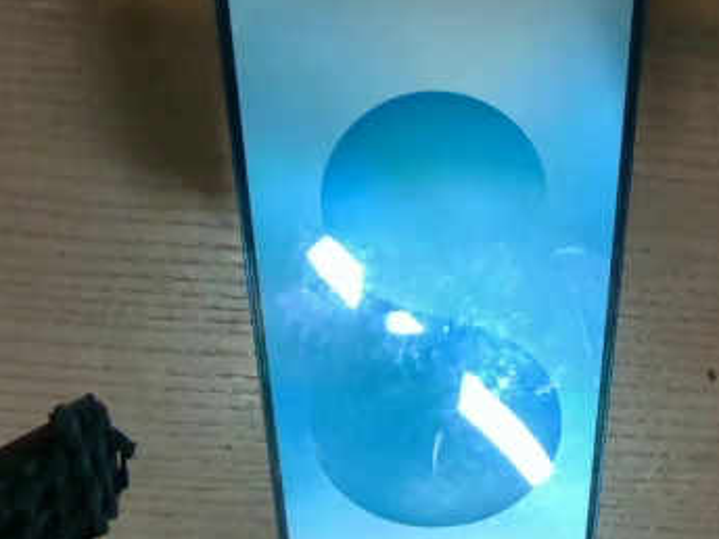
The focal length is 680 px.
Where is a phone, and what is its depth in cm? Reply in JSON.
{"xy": [429, 47], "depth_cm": 12.1}
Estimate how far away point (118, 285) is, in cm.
14.3
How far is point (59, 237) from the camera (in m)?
0.14
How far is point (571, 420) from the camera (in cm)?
15.0
